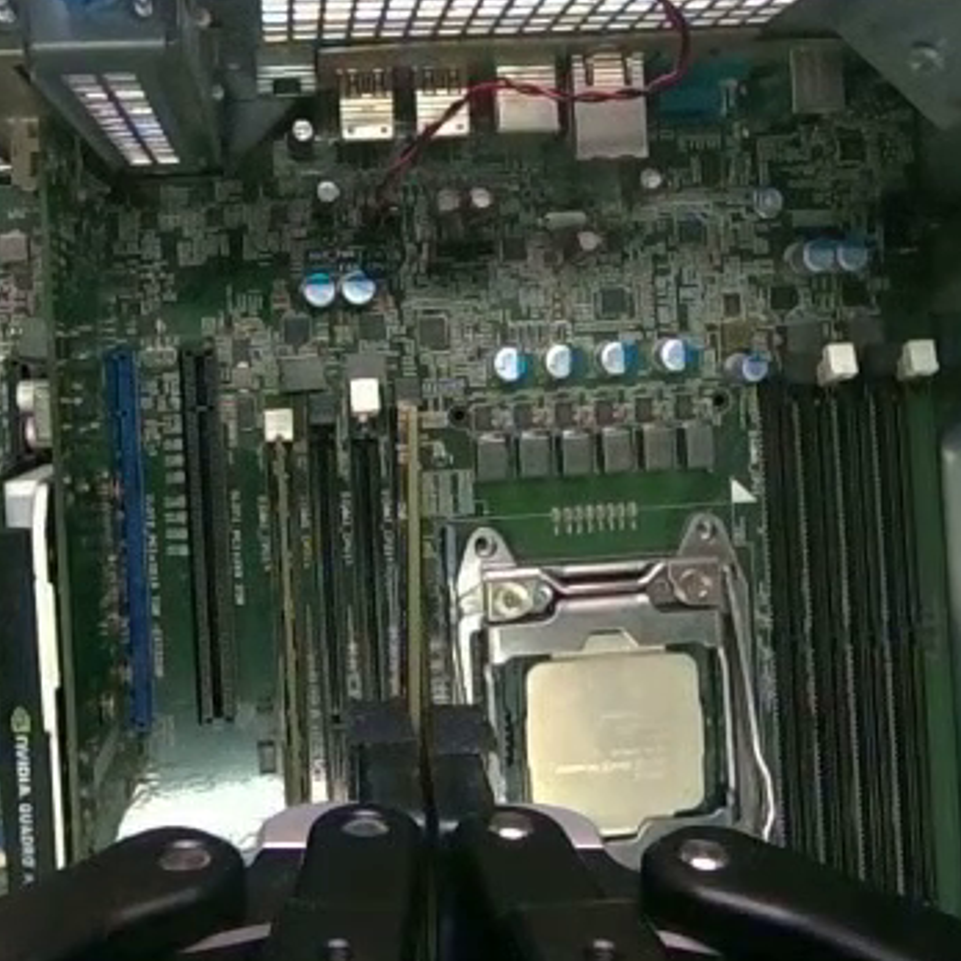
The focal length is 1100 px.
**Is the silver processor narrow enough for a parallel gripper with a 3 inches stroke?**
Yes

**I need the image direction: is the silver processor up or down from the motherboard at (x=573, y=318) in this shot?**
Down

